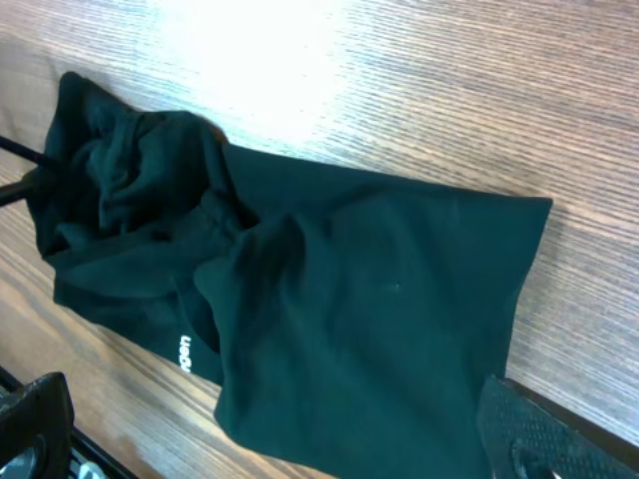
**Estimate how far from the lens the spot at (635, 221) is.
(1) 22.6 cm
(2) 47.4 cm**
(1) 22.6 cm

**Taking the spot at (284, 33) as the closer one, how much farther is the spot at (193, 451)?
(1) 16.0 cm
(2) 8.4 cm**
(2) 8.4 cm

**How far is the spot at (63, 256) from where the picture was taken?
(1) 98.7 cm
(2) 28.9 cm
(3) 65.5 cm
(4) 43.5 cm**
(2) 28.9 cm

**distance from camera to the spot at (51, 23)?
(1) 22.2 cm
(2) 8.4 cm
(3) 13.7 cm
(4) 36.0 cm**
(4) 36.0 cm

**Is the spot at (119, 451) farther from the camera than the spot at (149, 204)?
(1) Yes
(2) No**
(1) Yes

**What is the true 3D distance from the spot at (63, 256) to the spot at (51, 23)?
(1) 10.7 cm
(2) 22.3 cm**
(2) 22.3 cm

